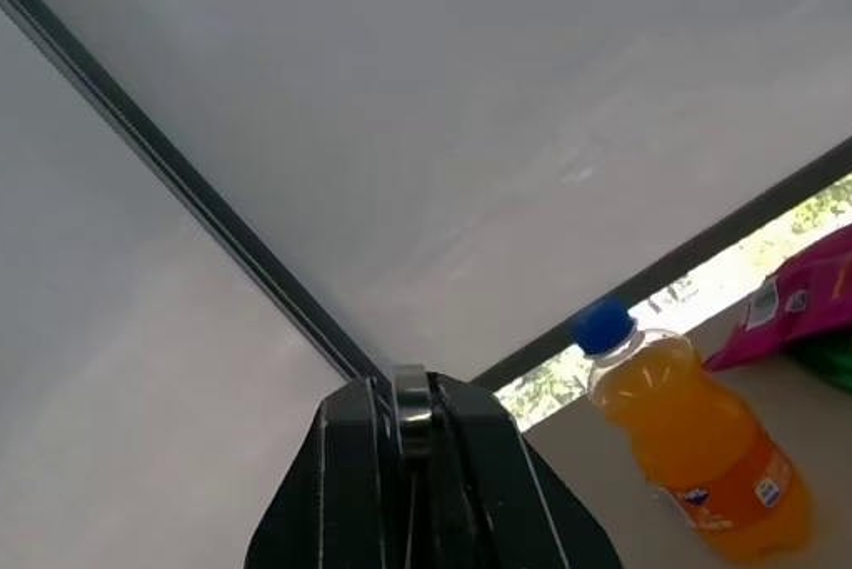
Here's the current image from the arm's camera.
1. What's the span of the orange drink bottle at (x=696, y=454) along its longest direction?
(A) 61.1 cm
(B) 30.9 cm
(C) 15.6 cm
C
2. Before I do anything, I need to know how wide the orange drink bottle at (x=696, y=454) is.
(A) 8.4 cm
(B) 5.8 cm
B
